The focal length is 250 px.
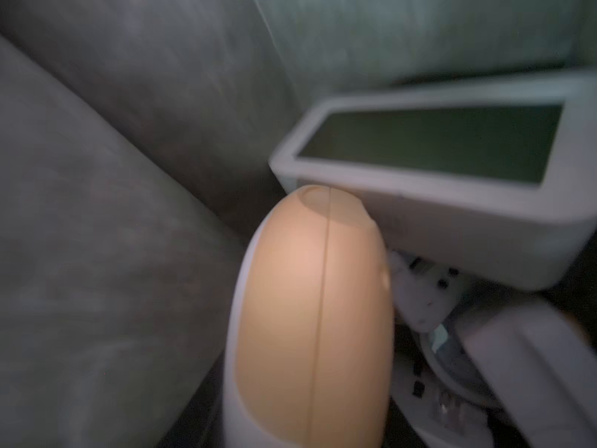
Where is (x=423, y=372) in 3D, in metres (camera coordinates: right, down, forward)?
(0.043, 0.048, 0.089)

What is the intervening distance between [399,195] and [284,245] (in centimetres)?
5.2

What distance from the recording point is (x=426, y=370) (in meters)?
0.087

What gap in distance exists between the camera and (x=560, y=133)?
0.082m

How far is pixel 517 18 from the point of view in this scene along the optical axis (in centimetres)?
9.0

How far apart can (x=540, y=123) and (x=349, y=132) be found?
0.228 ft

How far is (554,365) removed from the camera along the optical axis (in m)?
0.102

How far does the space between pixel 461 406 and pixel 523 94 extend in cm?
10.3

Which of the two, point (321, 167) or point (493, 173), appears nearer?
point (493, 173)

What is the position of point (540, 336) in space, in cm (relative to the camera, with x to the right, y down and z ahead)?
(9.8, 4.2, 10.5)

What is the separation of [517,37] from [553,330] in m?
0.107

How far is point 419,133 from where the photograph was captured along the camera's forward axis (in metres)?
0.106

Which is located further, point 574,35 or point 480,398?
point 480,398

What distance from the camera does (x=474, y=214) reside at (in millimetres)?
84

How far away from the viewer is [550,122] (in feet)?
0.281

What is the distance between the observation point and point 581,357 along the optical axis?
0.099 metres

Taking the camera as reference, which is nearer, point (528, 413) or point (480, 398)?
point (528, 413)
